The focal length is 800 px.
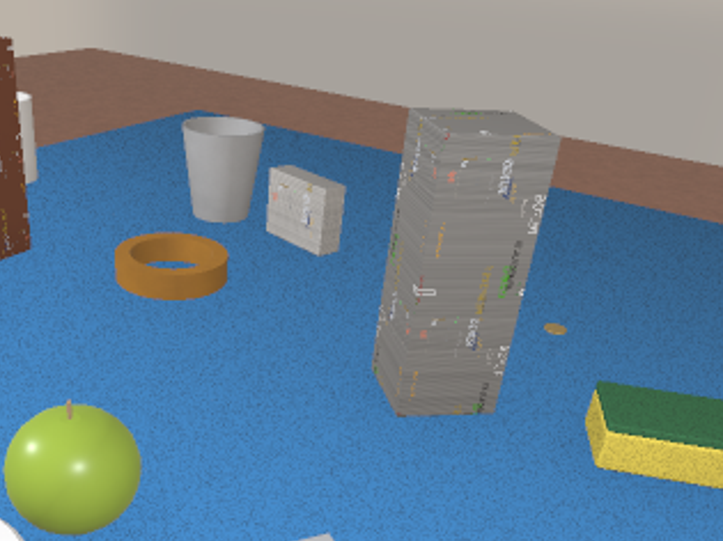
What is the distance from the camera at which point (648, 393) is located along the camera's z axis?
1.823ft

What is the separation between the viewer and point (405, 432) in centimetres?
53.7

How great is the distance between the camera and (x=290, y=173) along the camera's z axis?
828 millimetres

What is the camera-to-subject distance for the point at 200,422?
0.516 metres

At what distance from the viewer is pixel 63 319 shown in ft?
2.055

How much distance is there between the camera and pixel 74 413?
0.395 metres
